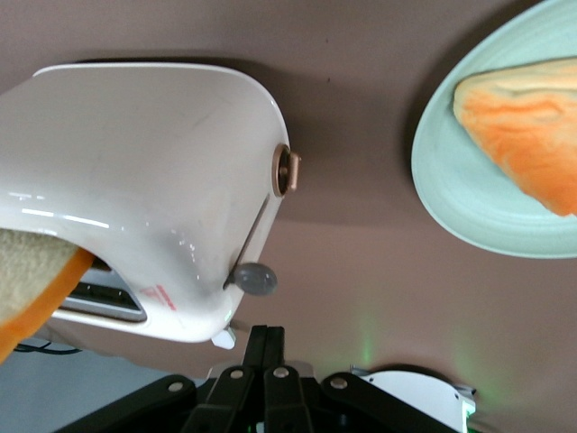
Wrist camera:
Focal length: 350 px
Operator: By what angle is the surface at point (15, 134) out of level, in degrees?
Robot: 88 degrees
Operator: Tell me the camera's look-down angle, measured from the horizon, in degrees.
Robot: 43 degrees
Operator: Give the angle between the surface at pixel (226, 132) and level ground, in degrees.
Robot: 88 degrees
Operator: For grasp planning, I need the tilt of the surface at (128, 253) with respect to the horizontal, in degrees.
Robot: 9 degrees
